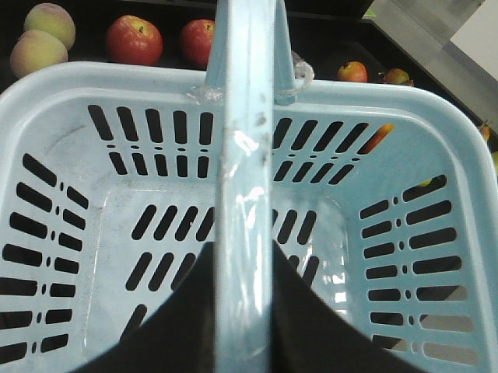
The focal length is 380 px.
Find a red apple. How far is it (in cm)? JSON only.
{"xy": [134, 40], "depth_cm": 62.6}
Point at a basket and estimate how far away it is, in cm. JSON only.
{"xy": [114, 174], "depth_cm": 31.1}
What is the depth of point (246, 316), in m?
0.080
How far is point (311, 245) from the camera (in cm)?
32.9
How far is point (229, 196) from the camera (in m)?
0.094
